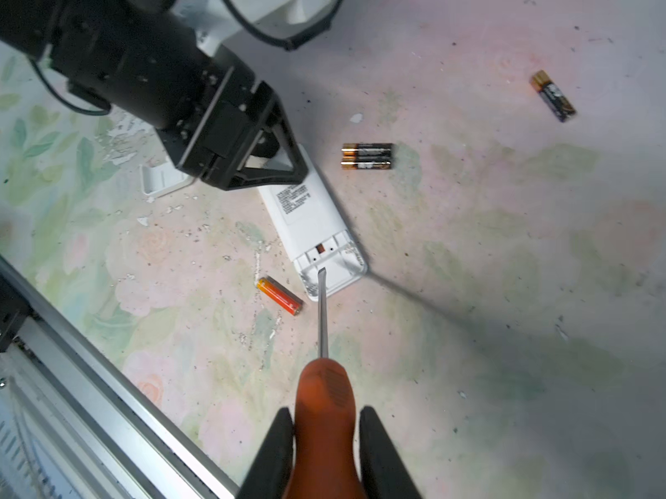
- distance camera the worktop at (522, 259)
(in cm) A rough figure will do.
= 22
- Using depth, how far is the screwdriver at (324, 385) from the open remote control at (314, 216) (cm)? A rough figure will do.
= 16
- Is the open remote control at (314, 216) nearer to the point the photo was taken from than the screwdriver at (324, 385)?
= Nope
- Tell me the distance from the viewpoint to pixel (135, 339). (in cm) A rough figure will do.
= 26
- Guess how far pixel (27, 467) is from the lens. (in cm) A rough figure will do.
= 25
- Between the worktop at (522, 259) and pixel (618, 106), what's the distance (cm)? A rough figure will do.
= 14
- Could you work out the distance between pixel (27, 467) and pixel (135, 339) (cm)? A rough figure will do.
= 15
